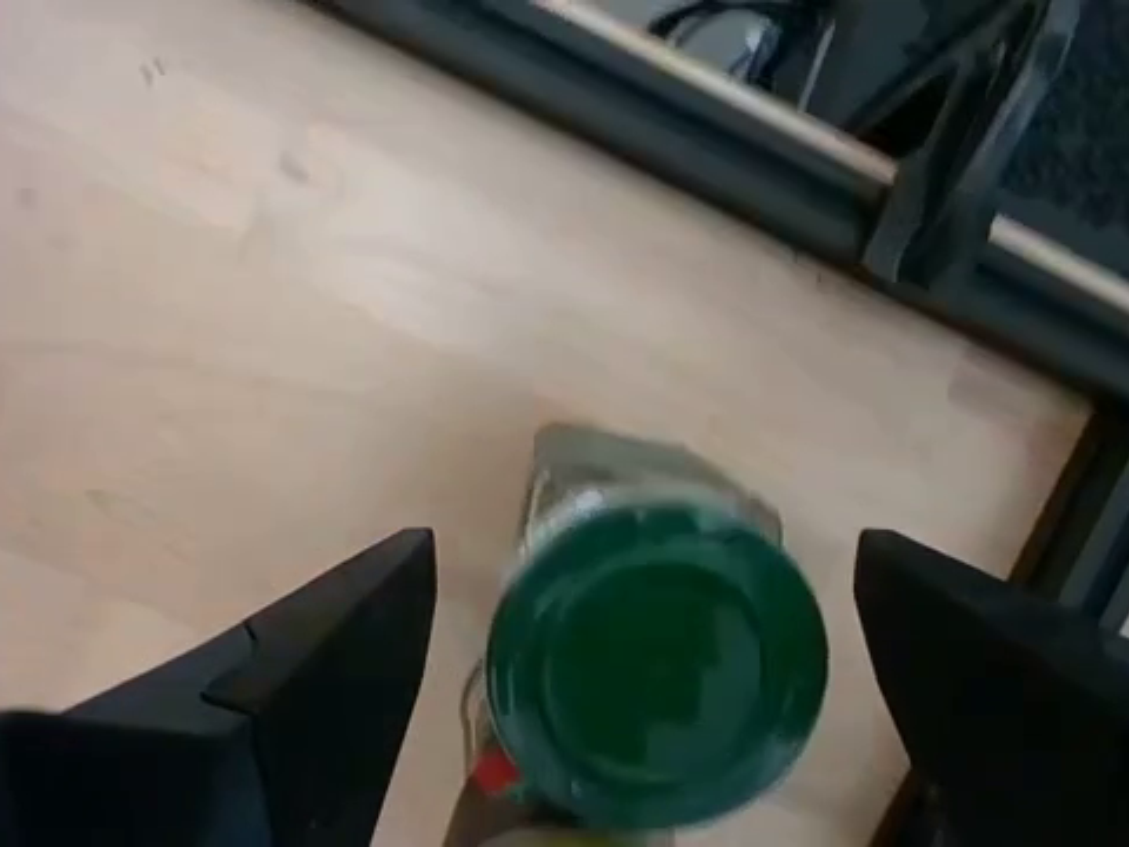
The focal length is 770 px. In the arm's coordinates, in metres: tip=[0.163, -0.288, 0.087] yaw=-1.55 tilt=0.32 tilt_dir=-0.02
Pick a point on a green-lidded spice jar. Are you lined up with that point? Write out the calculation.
Green-lidded spice jar: pixel (657, 664)
Where the gripper would land: (648, 557)
Gap right in the picture ≈ 0.000 m
Gap up in the picture ≈ -0.012 m
Picture right, in the arm's axes = (cos(yaw), sin(yaw)) = (cos(-1.55), sin(-1.55)) = (0.021, -1.000)
Picture up, in the arm's axes = (-sin(yaw), cos(yaw)) = (1.000, 0.021)
Move = gap right × picture right + gap up × picture up = 0.000 × (0.021, -1.000) + (-0.012) × (1.000, 0.021) = (-0.012, 0.000) m
New position = tip + move = (0.163, -0.288) + (-0.012, 0.000) = (0.151, -0.288) m
Distance to move = √((-0.012)² + 0.000²) = 0.012 m
Lined up (within 0.02 m)? 0.012 < 0.02, so yes
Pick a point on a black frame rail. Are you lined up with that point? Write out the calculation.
Black frame rail: pixel (807, 142)
Where the gripper would land: (648, 557)
Gap right in the picture ≈ 0.046 m
Gap up in the picture ≈ 0.084 m
Picture right, in the arm's axes = (cos(yaw), sin(yaw)) = (cos(-1.55), sin(-1.55)) = (0.021, -1.000)
Picture up, in the arm's axes = (-sin(yaw), cos(yaw)) = (1.000, 0.021)
Move = gap right × picture right + gap up × picture up = 0.046 × (0.021, -1.000) + 0.084 × (1.000, 0.021) = (0.085, -0.044) m
New position = tip + move = (0.163, -0.288) + (0.085, -0.044) = (0.248, -0.332) m
Distance to move = √(0.085² + (-0.044)²) = 0.096 m
Lined up (within 0.02 m)? 0.096 ≥ 0.02, so no
